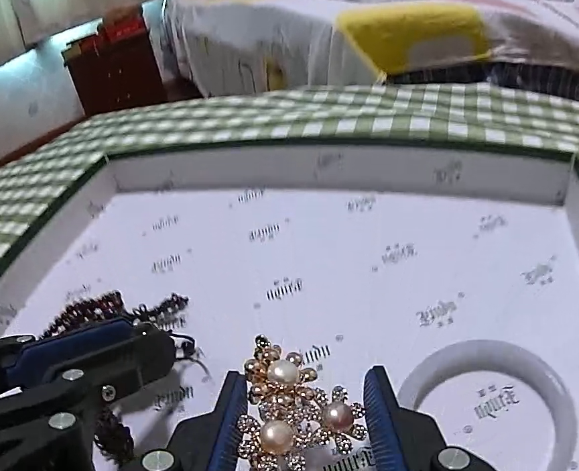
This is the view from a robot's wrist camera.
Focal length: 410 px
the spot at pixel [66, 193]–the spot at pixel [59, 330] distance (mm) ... 119
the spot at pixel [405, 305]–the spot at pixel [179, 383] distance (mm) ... 106
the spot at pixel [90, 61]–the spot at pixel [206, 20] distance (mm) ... 1072
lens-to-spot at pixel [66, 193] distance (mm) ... 267
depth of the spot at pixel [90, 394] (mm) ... 97
